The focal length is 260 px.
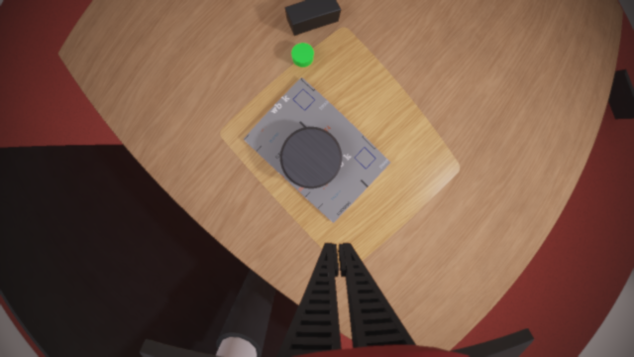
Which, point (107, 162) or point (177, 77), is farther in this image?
point (107, 162)

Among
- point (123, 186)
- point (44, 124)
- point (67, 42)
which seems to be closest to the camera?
point (67, 42)

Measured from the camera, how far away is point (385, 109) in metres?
0.39

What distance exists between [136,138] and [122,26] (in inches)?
9.46

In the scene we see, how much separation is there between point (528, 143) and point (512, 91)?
0.11 metres

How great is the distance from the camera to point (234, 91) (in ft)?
1.25

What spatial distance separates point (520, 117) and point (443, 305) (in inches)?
15.83

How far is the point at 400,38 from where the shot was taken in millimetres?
377

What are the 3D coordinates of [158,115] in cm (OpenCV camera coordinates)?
(-26.9, -10.7, 37.9)

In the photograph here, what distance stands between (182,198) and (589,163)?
273.5 cm

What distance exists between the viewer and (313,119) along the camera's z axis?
0.38m

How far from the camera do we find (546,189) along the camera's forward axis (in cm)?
41.6

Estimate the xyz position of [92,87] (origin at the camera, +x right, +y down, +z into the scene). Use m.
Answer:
(-0.448, -0.181, 0.366)

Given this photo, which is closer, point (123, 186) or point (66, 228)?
point (66, 228)

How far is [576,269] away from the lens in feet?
4.83

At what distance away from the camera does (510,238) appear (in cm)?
42.4

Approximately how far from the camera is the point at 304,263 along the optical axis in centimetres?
41.4

